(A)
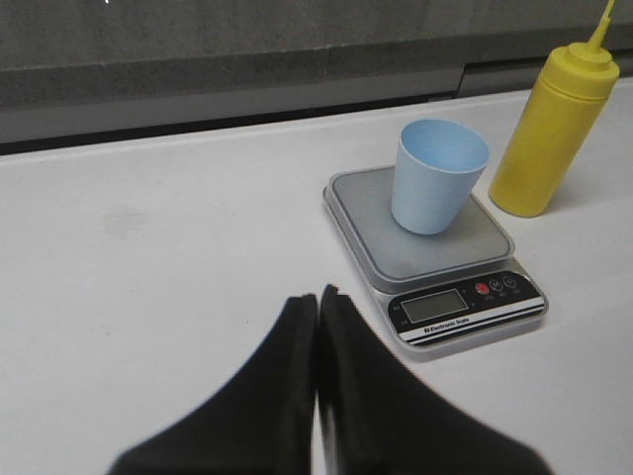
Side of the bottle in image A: right.
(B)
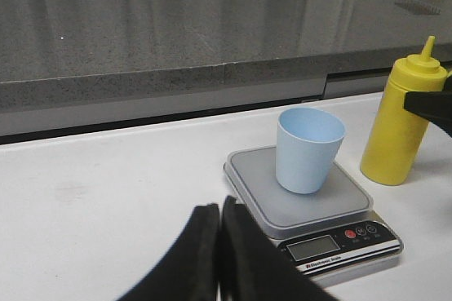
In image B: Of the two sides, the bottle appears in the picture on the right.
